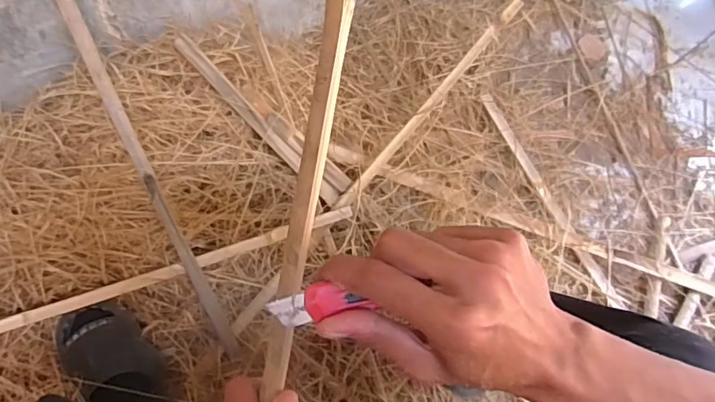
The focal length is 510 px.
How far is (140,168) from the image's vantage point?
2.453 ft

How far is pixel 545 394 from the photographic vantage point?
1.023 feet

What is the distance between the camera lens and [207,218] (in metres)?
0.87

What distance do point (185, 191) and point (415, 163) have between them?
0.44m

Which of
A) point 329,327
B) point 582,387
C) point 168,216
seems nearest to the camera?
point 329,327

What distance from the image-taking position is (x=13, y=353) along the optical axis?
778 millimetres

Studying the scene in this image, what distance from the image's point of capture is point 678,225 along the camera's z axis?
106.9 centimetres

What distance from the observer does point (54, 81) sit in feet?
2.64

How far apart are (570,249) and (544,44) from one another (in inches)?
20.31

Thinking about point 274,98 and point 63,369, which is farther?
point 274,98

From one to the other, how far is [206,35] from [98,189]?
0.34 metres

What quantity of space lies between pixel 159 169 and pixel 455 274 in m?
0.68

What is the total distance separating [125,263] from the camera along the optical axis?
826 mm

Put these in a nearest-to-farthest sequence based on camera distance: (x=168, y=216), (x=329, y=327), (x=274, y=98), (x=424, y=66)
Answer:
1. (x=329, y=327)
2. (x=168, y=216)
3. (x=274, y=98)
4. (x=424, y=66)

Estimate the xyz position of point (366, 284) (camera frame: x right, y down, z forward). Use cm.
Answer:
(0.4, 4.3, 26.9)

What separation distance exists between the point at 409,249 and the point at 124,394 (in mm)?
693

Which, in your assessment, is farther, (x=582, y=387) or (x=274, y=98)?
(x=274, y=98)

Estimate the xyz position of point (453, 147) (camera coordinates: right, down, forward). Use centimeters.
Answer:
(19.4, -11.2, 108.2)

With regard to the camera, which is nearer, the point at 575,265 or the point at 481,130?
the point at 575,265

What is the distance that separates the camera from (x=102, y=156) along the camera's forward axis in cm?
80.4

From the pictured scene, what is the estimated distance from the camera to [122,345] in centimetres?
78.9

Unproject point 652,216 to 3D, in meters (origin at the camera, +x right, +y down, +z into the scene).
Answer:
(0.576, 0.028, 1.073)

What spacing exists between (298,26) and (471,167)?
494mm
